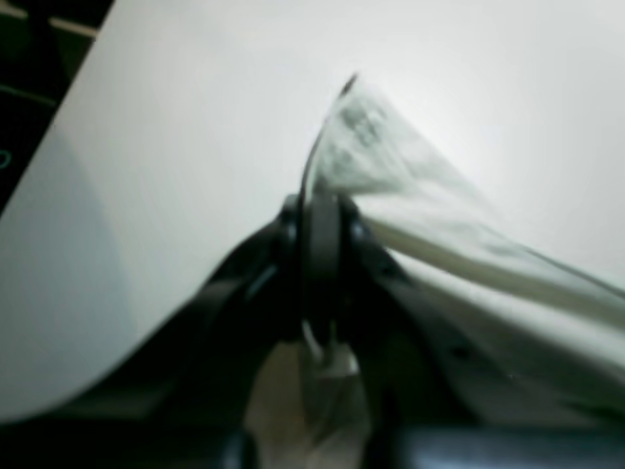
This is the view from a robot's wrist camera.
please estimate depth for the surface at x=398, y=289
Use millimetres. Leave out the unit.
82
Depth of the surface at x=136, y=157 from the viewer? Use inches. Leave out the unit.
9.4
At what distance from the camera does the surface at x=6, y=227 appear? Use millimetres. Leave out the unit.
224
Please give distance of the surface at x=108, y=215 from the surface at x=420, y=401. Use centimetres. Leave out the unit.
22.6
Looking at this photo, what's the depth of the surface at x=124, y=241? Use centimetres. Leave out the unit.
22.3
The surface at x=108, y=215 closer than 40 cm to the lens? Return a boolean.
True
